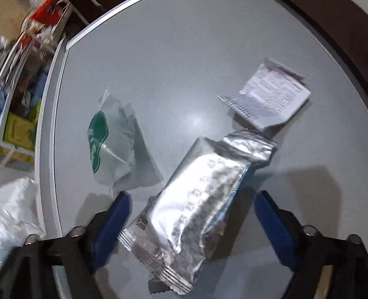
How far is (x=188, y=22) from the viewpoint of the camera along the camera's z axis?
180 mm

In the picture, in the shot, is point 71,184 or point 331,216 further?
point 71,184

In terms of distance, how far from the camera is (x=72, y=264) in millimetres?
51

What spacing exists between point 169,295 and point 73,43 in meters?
0.432

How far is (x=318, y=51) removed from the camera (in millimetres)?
119

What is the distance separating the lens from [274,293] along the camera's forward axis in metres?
0.089

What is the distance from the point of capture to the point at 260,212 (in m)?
0.093

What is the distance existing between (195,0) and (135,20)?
93mm

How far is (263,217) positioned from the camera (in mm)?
90

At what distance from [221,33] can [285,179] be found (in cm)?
15.5

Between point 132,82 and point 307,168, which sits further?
point 132,82

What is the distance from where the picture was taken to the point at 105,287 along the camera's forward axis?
13.2 cm

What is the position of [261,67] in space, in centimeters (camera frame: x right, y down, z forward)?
(6.6, -7.0, 13.4)

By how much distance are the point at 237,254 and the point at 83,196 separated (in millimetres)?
154

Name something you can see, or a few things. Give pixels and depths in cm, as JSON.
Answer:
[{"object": "silver foil wrapper", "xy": [196, 203], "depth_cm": 10.2}, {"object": "white printed packet", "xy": [273, 96], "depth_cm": 11.9}]

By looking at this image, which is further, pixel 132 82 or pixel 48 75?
pixel 48 75

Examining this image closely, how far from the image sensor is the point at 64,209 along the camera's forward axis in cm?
17.1

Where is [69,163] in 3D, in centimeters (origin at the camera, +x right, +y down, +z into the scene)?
(-13.6, 1.7, 18.4)
